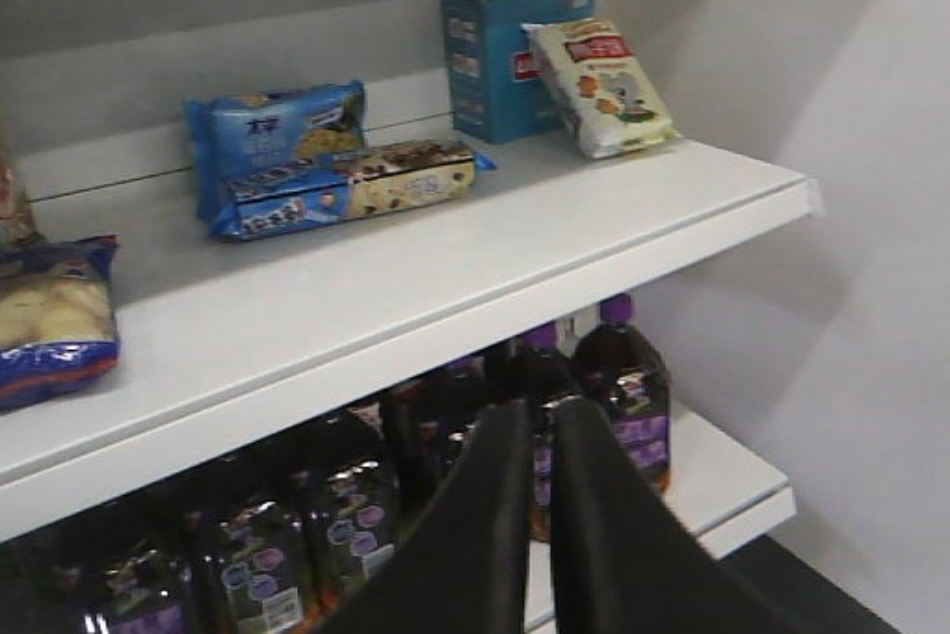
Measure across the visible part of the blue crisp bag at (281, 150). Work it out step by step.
True size ~ 14.6 cm
Edges: (194, 161), (364, 140)
Size in pixels = sqrt((364 - 194)**2 + (161 - 140)**2) = 171 px
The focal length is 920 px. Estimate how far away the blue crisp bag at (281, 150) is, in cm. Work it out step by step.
Distance = focal length * true size / size in pixels = 920 * 14.6 / 171 = 78.5 cm
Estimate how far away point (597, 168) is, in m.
0.85
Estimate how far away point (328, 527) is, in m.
0.70
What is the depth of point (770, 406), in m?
1.16
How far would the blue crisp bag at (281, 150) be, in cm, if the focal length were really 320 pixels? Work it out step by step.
Distance = focal length * true size / size in pixels = 320 * 14.6 / 171 = 27.3 cm
